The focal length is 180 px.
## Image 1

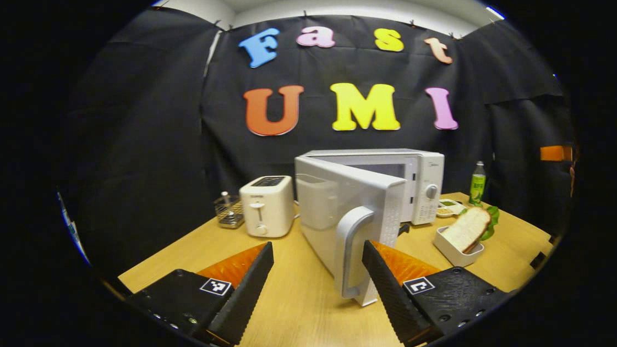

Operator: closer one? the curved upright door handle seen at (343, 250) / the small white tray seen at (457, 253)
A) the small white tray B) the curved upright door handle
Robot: B
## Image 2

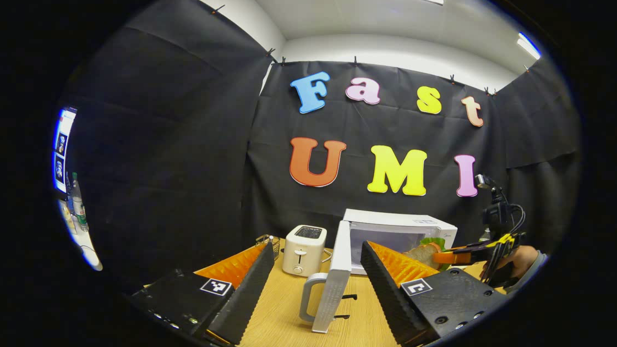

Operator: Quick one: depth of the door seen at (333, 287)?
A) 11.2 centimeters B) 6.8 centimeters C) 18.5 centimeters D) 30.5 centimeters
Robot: C
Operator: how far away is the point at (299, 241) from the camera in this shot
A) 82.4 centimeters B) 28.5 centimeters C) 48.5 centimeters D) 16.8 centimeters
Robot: C
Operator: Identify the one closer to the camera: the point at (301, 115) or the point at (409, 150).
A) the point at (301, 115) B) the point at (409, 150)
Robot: B
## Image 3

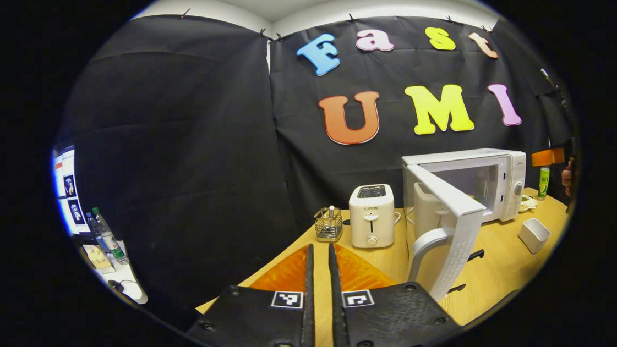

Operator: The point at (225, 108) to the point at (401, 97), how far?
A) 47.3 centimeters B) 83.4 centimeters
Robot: B
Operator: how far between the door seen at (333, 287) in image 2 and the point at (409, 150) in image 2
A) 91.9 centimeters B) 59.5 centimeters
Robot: A
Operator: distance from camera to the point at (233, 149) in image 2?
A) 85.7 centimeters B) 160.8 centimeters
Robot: A
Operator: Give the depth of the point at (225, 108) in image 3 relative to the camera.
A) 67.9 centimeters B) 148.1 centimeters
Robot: A
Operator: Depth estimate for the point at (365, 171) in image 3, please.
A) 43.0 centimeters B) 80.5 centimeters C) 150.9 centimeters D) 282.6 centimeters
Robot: B
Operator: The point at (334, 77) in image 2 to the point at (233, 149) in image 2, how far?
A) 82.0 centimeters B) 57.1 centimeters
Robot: A
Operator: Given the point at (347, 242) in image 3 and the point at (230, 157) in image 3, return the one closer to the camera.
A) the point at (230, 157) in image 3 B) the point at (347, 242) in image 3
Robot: B
